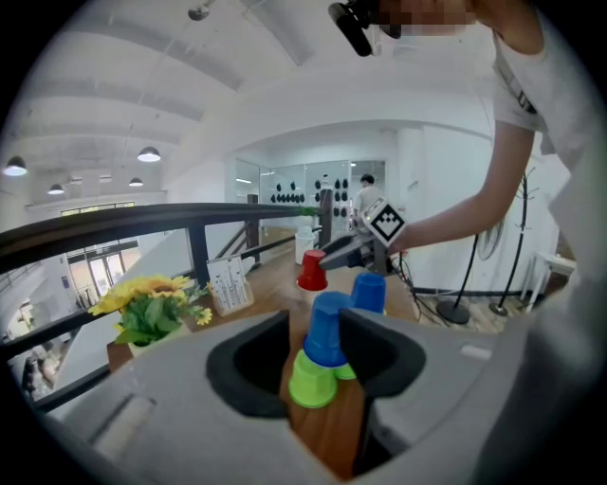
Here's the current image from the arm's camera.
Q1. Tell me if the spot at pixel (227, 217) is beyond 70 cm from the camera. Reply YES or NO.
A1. NO.

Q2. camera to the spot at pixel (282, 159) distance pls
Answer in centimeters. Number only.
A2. 383.6

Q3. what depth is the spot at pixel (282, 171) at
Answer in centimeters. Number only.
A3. 403.4

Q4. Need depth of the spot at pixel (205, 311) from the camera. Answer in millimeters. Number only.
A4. 234

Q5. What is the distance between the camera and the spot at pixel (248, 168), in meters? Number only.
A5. 3.476

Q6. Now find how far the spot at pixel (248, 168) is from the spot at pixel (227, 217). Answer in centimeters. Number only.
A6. 378.0

